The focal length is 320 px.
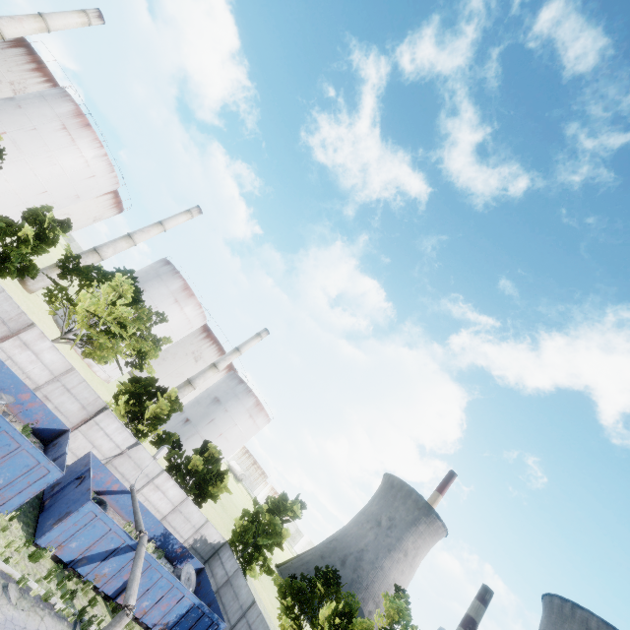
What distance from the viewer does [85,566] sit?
531 inches

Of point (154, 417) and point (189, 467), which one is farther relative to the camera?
point (189, 467)

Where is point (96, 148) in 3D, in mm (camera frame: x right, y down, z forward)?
(-28531, -21833, 41219)

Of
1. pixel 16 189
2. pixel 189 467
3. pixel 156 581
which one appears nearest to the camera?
pixel 156 581

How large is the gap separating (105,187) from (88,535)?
156ft

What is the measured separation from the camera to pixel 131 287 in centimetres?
2214

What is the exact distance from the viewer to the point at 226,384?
6016 centimetres

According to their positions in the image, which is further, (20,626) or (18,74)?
(18,74)

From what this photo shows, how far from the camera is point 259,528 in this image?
89.2 feet

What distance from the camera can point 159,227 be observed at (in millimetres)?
47719

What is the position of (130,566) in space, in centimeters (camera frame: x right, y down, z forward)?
(-852, 1161, 1454)

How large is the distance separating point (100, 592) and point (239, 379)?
46.7 meters

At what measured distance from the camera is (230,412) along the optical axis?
57.0m

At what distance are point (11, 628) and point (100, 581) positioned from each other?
16.3 feet

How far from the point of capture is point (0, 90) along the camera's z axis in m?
61.3

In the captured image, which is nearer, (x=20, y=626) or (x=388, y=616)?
(x=20, y=626)

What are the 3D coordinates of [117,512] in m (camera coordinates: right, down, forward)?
(-11.18, 11.18, 17.84)

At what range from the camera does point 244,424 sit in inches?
2282

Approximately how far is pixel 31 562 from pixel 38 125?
153 feet

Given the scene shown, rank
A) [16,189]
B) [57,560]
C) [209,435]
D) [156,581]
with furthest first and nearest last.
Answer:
[209,435] → [16,189] → [156,581] → [57,560]

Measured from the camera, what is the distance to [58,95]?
129 feet

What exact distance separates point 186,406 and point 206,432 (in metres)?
7.15

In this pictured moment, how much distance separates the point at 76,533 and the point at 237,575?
14192 millimetres
